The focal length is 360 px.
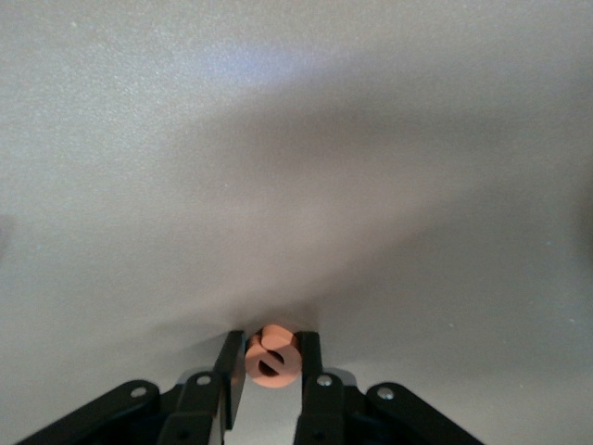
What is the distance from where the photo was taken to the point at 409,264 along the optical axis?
148 mm

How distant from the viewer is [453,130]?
0.434 feet

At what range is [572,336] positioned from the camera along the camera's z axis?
0.522ft

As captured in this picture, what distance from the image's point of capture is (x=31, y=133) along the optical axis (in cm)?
13.1

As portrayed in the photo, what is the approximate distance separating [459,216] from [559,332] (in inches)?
2.96

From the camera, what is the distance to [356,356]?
161 mm

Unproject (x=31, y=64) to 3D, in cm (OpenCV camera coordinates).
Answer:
(-9.4, -5.6, 12.4)

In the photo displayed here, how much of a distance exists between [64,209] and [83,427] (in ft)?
0.27

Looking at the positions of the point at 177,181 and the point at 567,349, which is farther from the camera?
the point at 567,349

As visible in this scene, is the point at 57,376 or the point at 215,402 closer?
the point at 215,402

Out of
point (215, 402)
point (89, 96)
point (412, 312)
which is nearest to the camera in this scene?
point (215, 402)

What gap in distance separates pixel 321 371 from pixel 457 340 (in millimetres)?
71

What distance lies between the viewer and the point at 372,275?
14.9 centimetres

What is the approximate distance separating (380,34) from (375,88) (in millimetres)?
17

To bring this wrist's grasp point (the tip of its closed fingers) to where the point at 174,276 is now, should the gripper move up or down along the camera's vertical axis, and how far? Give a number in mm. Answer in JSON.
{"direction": "up", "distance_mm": 38}

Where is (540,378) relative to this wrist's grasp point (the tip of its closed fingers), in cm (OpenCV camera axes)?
(12.4, 1.2, 0.2)

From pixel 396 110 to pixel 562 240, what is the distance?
89 mm

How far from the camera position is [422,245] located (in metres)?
0.14

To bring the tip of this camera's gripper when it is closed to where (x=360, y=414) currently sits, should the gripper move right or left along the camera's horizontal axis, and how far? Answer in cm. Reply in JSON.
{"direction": "right", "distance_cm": 3.0}

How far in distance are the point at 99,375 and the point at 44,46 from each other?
13.6cm

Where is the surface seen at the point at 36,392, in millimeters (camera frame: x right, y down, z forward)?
(-122, 78, 165)

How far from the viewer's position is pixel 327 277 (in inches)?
5.87

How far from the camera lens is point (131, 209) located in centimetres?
14.0

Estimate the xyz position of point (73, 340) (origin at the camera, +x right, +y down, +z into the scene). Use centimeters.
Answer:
(-10.0, 5.2, 15.7)

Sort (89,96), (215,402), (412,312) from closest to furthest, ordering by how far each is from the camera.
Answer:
(215,402) → (89,96) → (412,312)

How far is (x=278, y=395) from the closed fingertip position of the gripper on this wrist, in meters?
0.02
